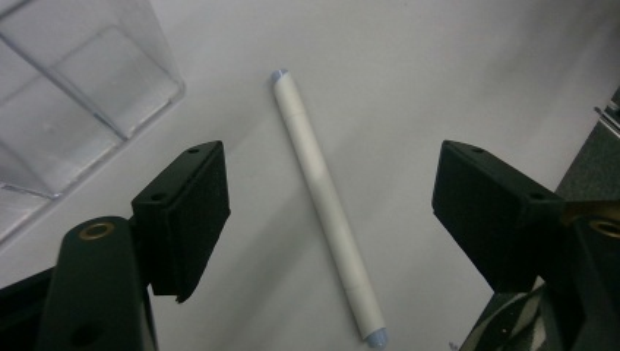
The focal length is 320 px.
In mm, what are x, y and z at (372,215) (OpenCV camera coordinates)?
(34, 22, 169)

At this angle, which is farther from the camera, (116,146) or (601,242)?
(116,146)

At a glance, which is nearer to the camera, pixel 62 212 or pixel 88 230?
pixel 88 230

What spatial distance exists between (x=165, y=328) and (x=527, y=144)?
8.79 inches

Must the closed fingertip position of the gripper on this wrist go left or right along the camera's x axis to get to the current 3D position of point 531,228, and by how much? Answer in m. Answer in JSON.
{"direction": "right", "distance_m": 0.040}

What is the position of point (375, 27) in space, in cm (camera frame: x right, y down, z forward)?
(4.2, -9.3, 19.9)

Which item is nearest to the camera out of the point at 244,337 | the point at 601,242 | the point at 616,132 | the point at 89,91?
the point at 601,242

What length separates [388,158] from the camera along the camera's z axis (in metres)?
0.178

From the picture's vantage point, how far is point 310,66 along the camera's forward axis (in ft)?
0.611

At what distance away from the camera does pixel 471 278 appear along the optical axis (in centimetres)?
16.7

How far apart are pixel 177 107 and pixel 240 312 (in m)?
0.110

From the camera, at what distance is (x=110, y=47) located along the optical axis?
0.360 ft

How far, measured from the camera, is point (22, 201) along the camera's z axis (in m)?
0.132

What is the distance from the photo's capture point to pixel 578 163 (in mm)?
194

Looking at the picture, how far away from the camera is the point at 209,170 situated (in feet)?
0.303

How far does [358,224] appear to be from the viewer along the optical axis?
0.167 metres

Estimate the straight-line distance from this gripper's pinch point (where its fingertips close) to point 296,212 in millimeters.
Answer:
55

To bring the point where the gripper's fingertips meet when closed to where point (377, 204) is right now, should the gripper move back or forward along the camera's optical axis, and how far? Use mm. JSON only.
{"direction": "forward", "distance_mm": 58}

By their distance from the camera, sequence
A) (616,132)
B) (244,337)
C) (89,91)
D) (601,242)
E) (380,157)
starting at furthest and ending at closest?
(616,132) > (380,157) > (244,337) > (89,91) > (601,242)

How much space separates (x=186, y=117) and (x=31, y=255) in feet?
0.308

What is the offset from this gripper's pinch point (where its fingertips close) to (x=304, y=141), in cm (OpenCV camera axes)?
(-1.3, -2.4, 5.4)

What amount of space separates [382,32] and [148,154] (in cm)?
15.5

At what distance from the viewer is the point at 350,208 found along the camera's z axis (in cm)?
16.8

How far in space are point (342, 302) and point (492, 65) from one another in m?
0.175

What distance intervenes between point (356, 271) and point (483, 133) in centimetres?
11.6

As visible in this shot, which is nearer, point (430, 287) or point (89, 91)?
point (89, 91)

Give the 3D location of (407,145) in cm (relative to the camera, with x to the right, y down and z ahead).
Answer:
(5.7, -1.7, 18.2)
